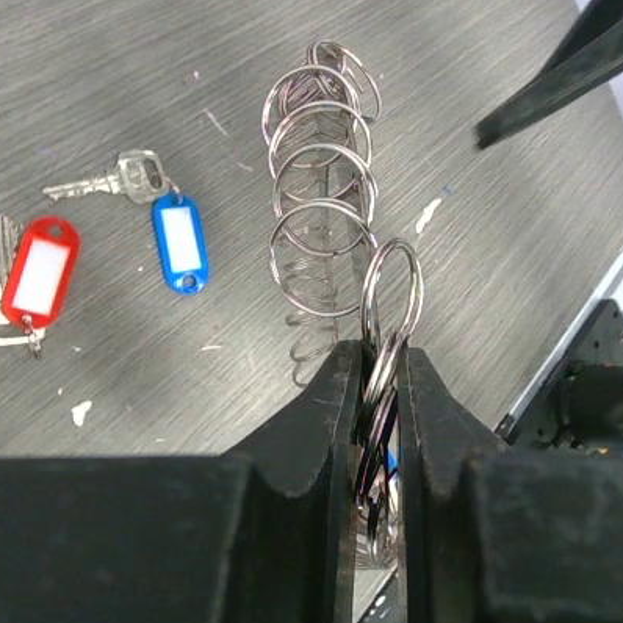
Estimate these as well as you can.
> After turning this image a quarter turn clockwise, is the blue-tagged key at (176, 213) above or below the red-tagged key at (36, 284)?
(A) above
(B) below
B
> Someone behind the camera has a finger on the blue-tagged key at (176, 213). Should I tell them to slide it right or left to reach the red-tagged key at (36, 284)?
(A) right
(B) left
B
